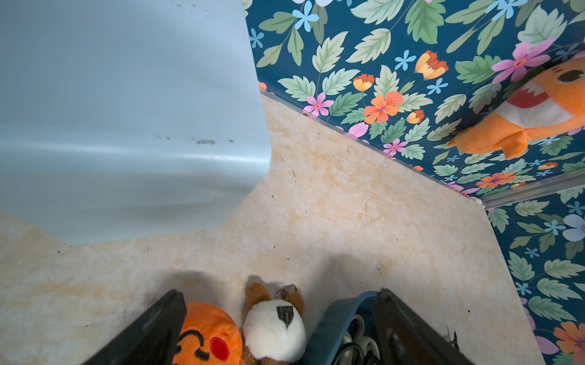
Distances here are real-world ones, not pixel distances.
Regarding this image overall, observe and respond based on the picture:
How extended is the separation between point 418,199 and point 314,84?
37.6 cm

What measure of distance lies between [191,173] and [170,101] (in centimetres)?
3.7

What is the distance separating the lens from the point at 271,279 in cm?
26.5

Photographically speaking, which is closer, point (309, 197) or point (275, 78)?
point (309, 197)

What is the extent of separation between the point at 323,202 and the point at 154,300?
0.872 feet

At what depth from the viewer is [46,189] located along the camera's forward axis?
96 millimetres

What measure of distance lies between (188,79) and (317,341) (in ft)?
0.89

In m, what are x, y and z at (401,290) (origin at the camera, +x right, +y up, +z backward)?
(0.213, -0.180, -0.367)

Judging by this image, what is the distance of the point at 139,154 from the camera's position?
95 millimetres

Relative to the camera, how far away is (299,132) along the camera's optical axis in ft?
1.31

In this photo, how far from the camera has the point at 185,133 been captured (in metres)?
0.10

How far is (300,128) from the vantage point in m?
0.40

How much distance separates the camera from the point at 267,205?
0.999 feet

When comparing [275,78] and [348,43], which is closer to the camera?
[348,43]

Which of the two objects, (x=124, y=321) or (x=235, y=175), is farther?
(x=124, y=321)

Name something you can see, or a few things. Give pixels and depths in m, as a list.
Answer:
- orange plush toy (209, 338): 0.168 m
- brown-and-white plush dog (273, 329): 0.208 m
- pale blue block (127, 110): 0.096 m

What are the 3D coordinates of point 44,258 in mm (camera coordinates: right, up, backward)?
(-210, -62, -179)

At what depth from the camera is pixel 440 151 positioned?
0.55 m
